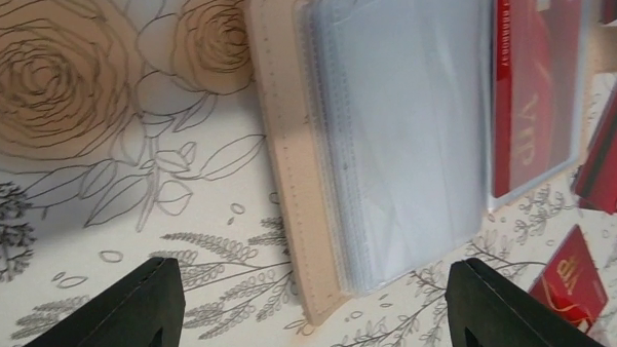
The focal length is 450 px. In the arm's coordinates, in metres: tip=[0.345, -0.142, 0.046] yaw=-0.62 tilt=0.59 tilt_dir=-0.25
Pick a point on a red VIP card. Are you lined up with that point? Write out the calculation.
Red VIP card: pixel (568, 290)
Going straight down, the gripper lands at: (245, 215)
Offset right in the image ≈ 0.187 m
Offset up in the image ≈ -0.093 m
Image right, in the arm's axes = (cos(yaw), sin(yaw)) = (cos(-0.62), sin(-0.62)) = (0.814, -0.581)
Image up, in the arm's axes = (-sin(yaw), cos(yaw)) = (0.581, 0.814)
Move = offset right × image right + offset up × image up = 0.187 × (0.814, -0.581) + (-0.093) × (0.581, 0.814) = (0.098, -0.184) m
Target = tip + move = (0.345, -0.142) + (0.098, -0.184) = (0.443, -0.326) m
Distance to move = √(0.098² + (-0.184)²) = 0.208 m
Lined up (within 0.02 m)? 0.208 ≥ 0.02, so no
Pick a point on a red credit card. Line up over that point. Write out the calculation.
Red credit card: pixel (538, 7)
Going straight down, the gripper lands at: (245, 215)
Offset right in the image ≈ 0.114 m
Offset up in the image ≈ 0.058 m
Image right, in the arm's axes = (cos(yaw), sin(yaw)) = (cos(-0.62), sin(-0.62)) = (0.814, -0.581)
Image up, in the arm's axes = (-sin(yaw), cos(yaw)) = (0.581, 0.814)
Move = offset right × image right + offset up × image up = 0.114 × (0.814, -0.581) + 0.058 × (0.581, 0.814) = (0.126, -0.019) m
Target = tip + move = (0.345, -0.142) + (0.126, -0.019) = (0.471, -0.161) m
Distance to move = √(0.126² + (-0.019)²) = 0.127 m
Lined up to begin with (within 0.02 m)? 0.127 ≥ 0.02, so no
